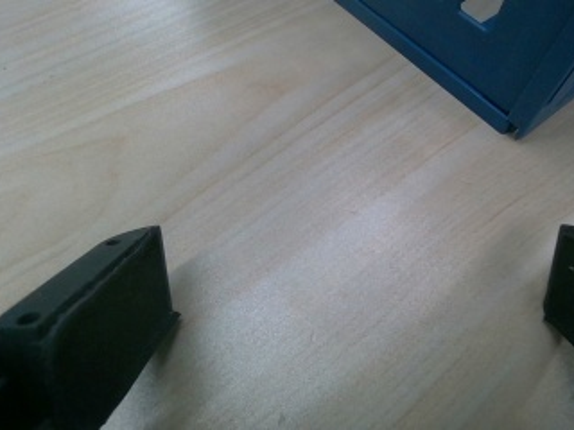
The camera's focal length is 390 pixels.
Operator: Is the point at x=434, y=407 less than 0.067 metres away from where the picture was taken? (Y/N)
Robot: N
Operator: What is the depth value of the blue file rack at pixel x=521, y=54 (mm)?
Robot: 97 millimetres
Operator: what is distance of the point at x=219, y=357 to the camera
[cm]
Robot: 9.5 centimetres
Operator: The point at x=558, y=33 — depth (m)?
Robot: 0.085 metres
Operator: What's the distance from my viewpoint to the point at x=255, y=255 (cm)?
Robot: 10.6 centimetres
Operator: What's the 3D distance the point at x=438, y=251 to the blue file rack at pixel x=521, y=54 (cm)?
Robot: 5.6 centimetres
